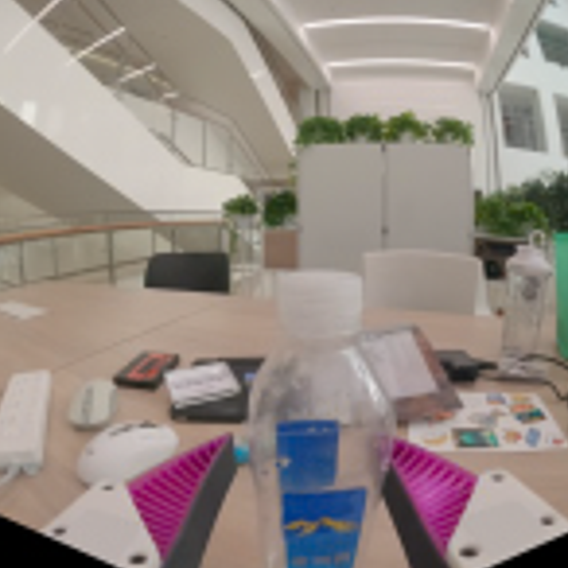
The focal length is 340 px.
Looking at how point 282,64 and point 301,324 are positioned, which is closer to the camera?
point 301,324

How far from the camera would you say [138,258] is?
4718 millimetres

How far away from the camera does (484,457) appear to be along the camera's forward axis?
0.277 metres

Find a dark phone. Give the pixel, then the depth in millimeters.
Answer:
(149, 367), 511 millimeters

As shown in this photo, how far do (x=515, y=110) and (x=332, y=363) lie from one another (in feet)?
28.091

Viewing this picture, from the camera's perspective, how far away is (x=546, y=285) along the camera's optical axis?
474 millimetres

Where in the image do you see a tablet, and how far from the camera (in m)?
(402,367), 0.465 m

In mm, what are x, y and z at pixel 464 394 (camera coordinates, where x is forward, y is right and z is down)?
(419, 258, 157)

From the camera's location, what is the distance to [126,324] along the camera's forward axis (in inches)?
32.05

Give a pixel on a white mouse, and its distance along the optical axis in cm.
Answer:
(126,457), 26.6 cm

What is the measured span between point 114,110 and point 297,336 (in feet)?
13.070

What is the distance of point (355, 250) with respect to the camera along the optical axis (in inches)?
114.56

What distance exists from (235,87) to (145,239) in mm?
3176

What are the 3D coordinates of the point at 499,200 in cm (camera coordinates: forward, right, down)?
(256.1, 193.2, -79.5)

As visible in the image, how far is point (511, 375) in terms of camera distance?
44.1cm

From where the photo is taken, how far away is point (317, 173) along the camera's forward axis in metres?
2.941

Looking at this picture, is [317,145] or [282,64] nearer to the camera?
[317,145]

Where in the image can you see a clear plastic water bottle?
(320, 476)

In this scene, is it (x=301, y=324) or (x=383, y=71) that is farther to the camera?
(x=383, y=71)

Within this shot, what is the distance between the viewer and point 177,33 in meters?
3.982

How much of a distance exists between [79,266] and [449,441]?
4.334m
